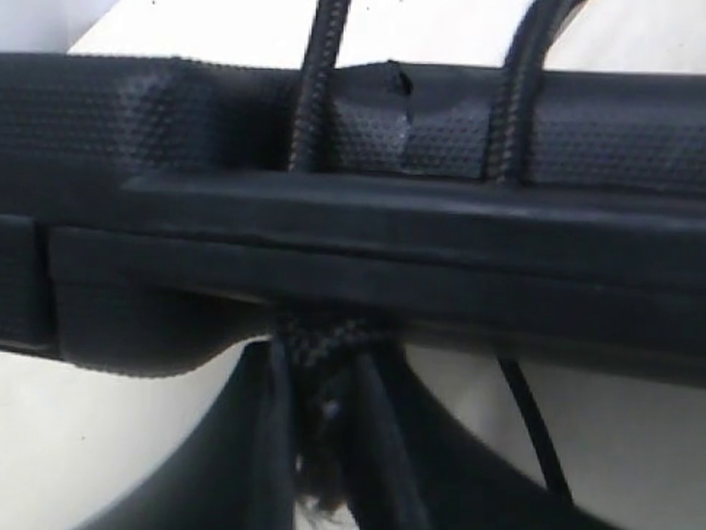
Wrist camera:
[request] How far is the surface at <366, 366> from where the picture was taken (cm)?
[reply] ~10.5 cm
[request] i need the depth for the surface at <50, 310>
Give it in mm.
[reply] ~121 mm
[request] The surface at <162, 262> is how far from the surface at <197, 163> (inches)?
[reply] ~0.7 in
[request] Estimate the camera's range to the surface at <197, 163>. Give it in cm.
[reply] ~11.3 cm
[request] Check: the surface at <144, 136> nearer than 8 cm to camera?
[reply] no
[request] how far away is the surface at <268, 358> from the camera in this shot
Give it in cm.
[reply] ~10.8 cm
